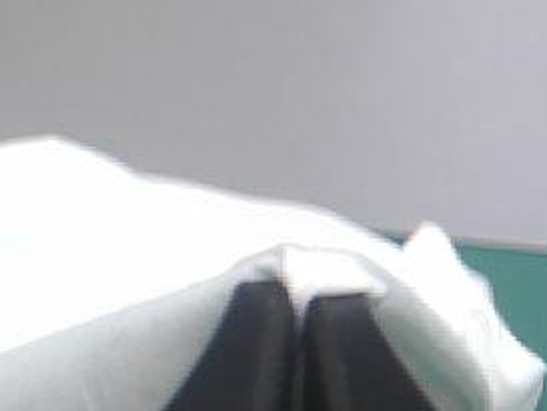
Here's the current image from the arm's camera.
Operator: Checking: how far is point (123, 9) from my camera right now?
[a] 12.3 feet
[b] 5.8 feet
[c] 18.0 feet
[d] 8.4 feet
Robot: b
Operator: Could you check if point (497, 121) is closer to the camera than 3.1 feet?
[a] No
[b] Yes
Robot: a
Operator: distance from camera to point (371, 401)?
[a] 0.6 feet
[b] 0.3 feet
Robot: b
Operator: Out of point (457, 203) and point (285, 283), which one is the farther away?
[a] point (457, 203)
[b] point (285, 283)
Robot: a
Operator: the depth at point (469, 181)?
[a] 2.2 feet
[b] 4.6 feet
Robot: b
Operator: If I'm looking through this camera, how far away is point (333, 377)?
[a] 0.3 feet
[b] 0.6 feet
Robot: a
